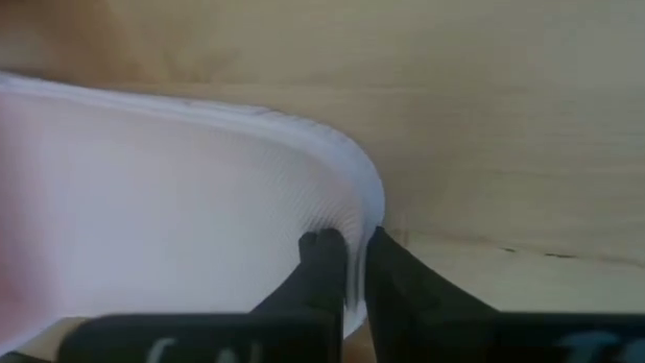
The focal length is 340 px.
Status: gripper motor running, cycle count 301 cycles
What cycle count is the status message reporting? The status message reports a count of 301 cycles.
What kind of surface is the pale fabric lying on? A light wooden surface
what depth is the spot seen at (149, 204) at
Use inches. 5.8 in
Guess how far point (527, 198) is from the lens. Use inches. 3.9 in
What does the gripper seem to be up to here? It seems to be grasping the edge of a piece of cloth, perhaps to move or fold it.
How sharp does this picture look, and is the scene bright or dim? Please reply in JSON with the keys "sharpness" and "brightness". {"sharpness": "somewhat blurry", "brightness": "somewhat dim"}
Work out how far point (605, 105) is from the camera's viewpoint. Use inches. 3.4 in
